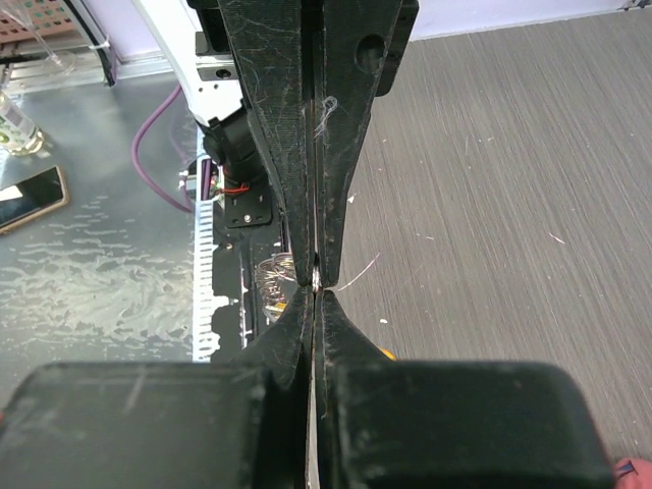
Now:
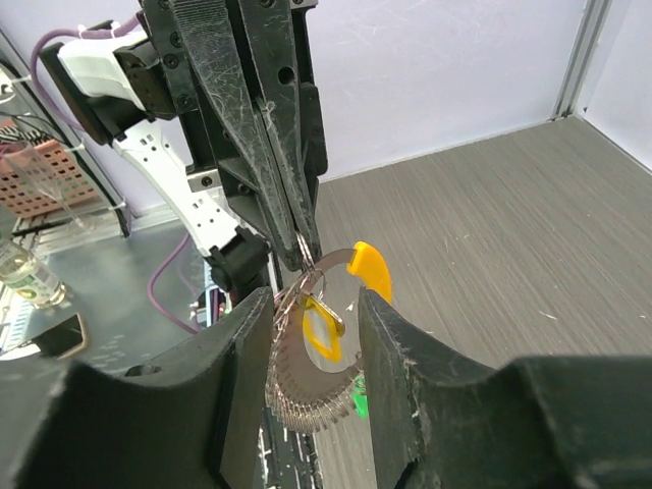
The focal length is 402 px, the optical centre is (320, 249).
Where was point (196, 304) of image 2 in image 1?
[185, 172]
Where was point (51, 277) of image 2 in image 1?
[25, 122]
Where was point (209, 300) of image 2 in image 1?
[200, 170]
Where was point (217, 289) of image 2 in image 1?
[209, 160]
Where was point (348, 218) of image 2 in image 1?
hidden
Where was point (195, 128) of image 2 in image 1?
moved
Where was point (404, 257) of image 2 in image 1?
[418, 152]
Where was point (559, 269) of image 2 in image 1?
[582, 191]
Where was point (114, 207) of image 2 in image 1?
[96, 46]
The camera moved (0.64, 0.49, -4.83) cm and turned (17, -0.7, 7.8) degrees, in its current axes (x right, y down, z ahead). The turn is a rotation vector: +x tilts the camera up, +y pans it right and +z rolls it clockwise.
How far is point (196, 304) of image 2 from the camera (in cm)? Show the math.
Same point in image 1: (185, 172)
Lens distortion: small
Corrected for the turn = (185, 172) rotated by (-17, 0.7, -7.8) degrees = (190, 311)
Shift in y = 311 − 304 = 7 px, too small to triangulate
Estimated depth ≈ 69.4 cm
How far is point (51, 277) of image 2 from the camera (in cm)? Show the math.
Same point in image 1: (25, 122)
Lens distortion: small
Corrected for the turn = (25, 122) rotated by (-17, 0.7, -7.8) degrees = (36, 284)
Shift in x = 36 − 51 = -15 px
Pixels from centre = 36 − 320 = -284 px
Depth = (focal length × move right − pixels from centre × move ahead) / shift = (402 × 0.64 − (-284) × (-4.83)) / (-15) = (257.28 − 1371.72) / (-15) = -1114.44 / (-15) = 74.3 cm
